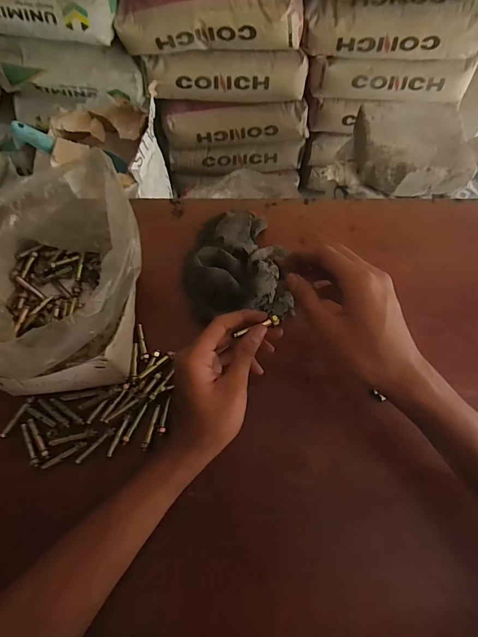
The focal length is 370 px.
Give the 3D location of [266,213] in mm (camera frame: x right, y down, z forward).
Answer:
(37, -141, 502)

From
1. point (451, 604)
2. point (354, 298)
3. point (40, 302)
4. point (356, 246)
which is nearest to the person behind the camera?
point (354, 298)

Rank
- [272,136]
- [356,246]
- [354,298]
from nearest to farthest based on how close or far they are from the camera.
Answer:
[354,298] → [356,246] → [272,136]

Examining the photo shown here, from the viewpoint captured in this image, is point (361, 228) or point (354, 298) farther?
point (361, 228)

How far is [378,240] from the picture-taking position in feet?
1.59

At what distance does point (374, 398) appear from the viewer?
1.322 feet

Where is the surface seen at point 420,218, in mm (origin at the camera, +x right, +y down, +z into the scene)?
(244, -134, 501)

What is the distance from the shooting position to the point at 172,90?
91.5cm

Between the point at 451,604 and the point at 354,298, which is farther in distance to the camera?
the point at 451,604

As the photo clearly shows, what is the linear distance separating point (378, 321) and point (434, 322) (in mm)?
185

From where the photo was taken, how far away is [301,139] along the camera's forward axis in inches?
42.40

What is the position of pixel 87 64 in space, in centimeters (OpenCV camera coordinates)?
(-35.2, -59.0, 86.7)

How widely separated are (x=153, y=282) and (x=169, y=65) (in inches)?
27.41

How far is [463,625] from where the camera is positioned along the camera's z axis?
1.066ft

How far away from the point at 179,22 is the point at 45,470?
35.54 inches

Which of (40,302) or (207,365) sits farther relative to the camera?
(40,302)

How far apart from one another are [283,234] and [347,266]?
7.87 inches

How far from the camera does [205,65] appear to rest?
0.89 meters

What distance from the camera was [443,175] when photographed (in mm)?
716

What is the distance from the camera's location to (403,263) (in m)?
0.47

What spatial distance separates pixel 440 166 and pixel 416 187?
0.05 metres

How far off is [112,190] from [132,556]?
1.123 feet

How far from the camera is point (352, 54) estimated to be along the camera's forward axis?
2.887 feet
